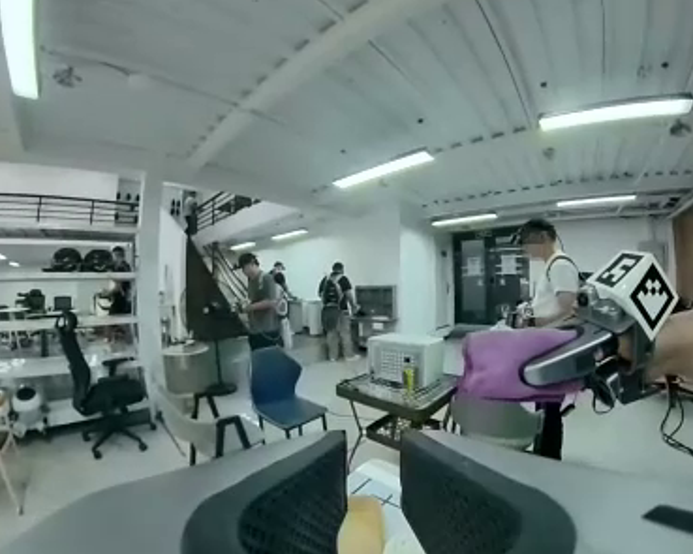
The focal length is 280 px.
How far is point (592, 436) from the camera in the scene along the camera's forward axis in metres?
1.732

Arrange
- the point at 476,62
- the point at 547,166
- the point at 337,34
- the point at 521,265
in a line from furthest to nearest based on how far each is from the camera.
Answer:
the point at 521,265 > the point at 547,166 > the point at 476,62 > the point at 337,34

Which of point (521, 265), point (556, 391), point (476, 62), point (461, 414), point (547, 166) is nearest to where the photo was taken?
point (556, 391)

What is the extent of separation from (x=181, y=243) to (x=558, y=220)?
7.729 m

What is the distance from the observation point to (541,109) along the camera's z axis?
7.500ft

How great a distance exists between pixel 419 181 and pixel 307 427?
12.890 feet

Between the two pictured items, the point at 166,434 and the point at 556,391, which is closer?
the point at 556,391

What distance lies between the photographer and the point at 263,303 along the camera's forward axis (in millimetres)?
2968

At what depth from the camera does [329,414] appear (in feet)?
9.061

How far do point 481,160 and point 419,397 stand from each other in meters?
3.468

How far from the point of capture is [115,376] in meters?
2.071

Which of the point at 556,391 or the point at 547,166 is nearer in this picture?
the point at 556,391

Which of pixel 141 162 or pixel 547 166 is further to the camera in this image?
pixel 547 166

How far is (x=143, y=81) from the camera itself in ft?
5.373

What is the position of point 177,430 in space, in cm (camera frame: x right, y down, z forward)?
(-88.5, 77.3, 123.8)

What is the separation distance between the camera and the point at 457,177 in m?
4.276

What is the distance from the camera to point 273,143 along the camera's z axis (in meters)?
3.268

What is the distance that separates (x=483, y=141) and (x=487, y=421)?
3122 millimetres

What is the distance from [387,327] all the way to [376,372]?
11.199 feet

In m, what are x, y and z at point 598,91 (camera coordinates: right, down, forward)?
(2.238, -1.771, 1.791)

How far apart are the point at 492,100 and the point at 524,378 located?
3.005 metres

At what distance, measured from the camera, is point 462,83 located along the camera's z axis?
2.126m

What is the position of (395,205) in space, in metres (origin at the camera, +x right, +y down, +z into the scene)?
(0.882, -1.321, 5.101)
